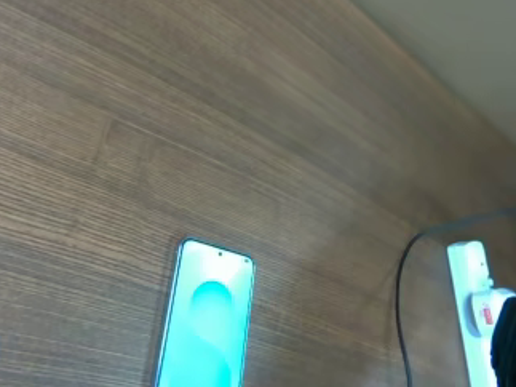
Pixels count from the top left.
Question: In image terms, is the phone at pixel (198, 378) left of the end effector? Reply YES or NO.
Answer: YES

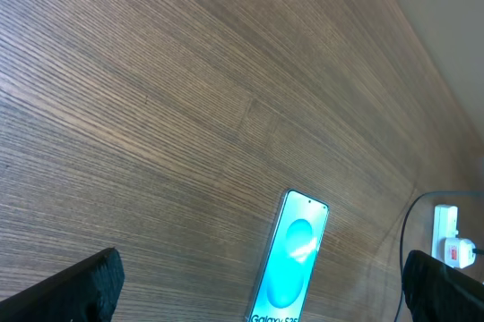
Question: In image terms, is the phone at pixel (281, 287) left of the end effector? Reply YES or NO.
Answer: NO

